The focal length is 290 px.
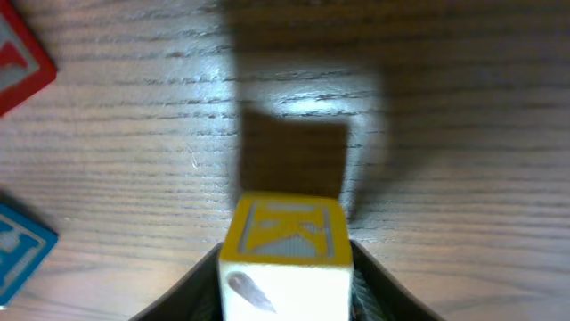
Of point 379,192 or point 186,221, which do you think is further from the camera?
point 186,221

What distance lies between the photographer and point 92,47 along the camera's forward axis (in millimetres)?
63

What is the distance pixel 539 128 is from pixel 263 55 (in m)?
0.06

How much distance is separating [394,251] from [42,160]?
0.398 feet

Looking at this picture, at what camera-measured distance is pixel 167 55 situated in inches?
2.45

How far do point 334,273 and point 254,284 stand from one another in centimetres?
1.9

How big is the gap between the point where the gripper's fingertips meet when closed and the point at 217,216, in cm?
2.7

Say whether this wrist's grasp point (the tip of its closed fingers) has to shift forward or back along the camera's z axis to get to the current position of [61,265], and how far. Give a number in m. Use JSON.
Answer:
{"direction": "forward", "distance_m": 0.050}

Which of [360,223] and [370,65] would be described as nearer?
[370,65]

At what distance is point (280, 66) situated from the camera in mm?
61

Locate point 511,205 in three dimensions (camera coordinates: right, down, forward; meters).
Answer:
(0.065, 0.013, 0.081)

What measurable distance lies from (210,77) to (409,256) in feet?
0.30

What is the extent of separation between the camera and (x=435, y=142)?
7.0cm

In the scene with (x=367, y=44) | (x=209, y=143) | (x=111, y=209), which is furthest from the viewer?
(x=111, y=209)

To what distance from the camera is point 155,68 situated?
0.212 feet

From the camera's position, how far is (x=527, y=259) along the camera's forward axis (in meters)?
0.10

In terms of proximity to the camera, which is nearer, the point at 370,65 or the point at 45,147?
the point at 370,65

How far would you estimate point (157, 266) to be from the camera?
0.435 feet

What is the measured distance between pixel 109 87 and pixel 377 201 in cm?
7.8

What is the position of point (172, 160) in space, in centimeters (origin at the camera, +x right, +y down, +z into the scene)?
(-3.2, 0.0, 8.4)

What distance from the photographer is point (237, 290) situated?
68mm

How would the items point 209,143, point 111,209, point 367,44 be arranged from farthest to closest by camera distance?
point 111,209 → point 209,143 → point 367,44

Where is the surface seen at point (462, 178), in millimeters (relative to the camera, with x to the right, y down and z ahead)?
(48, 5, 77)

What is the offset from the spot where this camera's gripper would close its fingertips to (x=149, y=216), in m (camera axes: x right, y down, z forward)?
(-0.049, -0.014, 0.011)

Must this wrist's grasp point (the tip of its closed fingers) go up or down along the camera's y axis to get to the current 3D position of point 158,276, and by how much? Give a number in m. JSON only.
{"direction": "down", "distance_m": 0.023}

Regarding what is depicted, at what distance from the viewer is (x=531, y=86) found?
58mm

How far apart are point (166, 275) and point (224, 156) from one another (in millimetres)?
90
